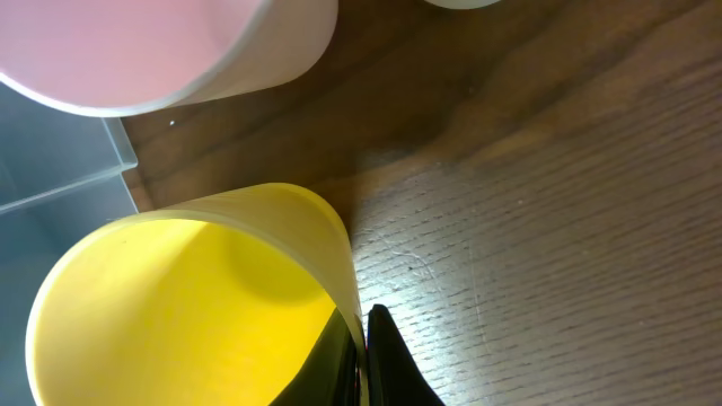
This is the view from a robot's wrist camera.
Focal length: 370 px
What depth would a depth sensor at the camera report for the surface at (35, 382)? about 0.086 m
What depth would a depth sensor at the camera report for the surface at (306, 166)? about 0.151 m
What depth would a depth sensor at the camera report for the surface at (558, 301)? about 0.150 m
